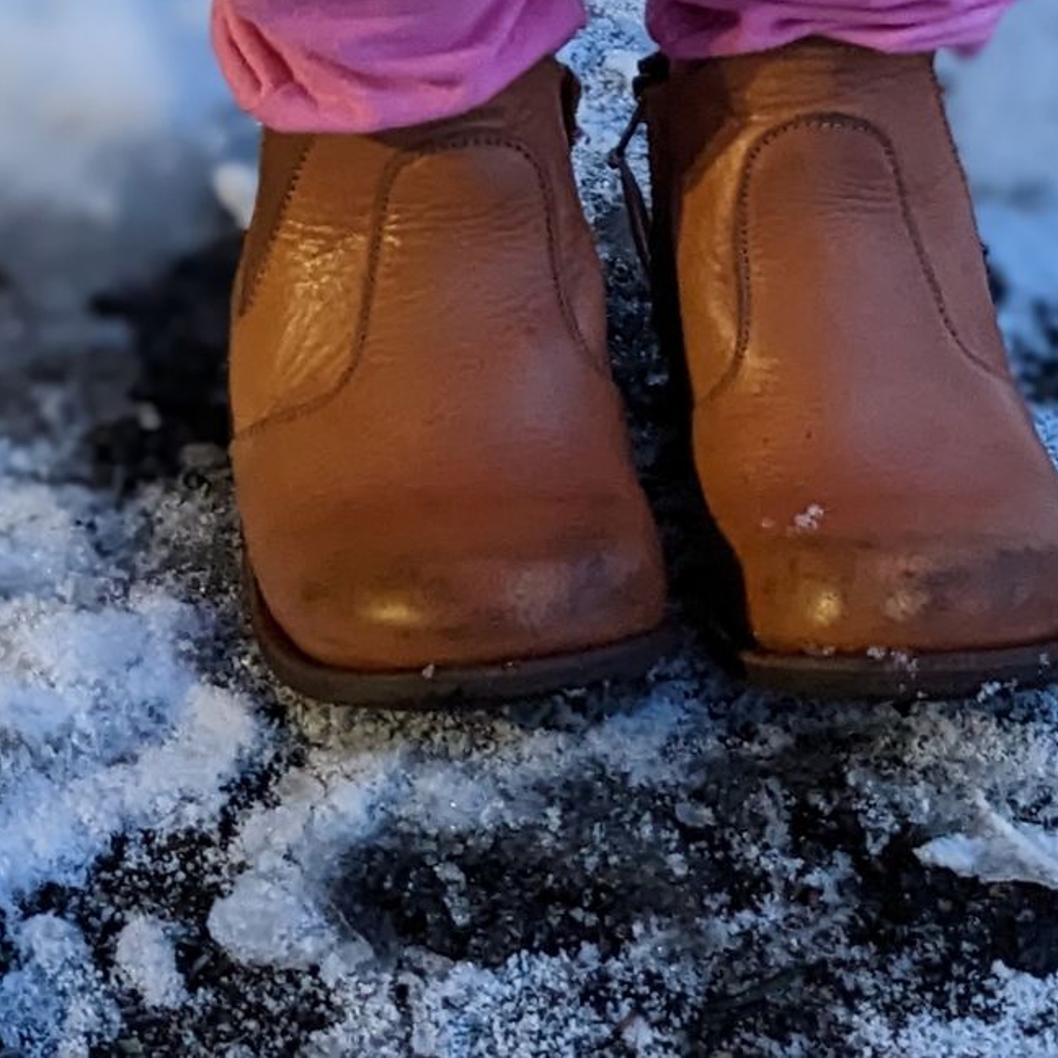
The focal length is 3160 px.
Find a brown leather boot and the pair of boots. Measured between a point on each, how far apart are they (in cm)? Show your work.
Brown leather boot: pixel (857, 382), depth ≈ 54.5 cm
Pair of boots: pixel (524, 430), depth ≈ 53.8 cm
Difference in the image plane ≈ 5.8 cm
Depth difference = 54.5 - 53.8 = 0.7 cm
Distance = sqrt(difference in the image plane^2 + depth difference^2) = sqrt(5.8^2 + 0.7^2) = 5.8 cm
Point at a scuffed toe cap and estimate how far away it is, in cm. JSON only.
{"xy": [459, 604], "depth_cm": 51.6}
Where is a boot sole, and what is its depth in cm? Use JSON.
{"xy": [446, 675], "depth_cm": 51.6}
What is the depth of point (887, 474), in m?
0.536
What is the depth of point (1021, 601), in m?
0.524
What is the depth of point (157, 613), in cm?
56.1
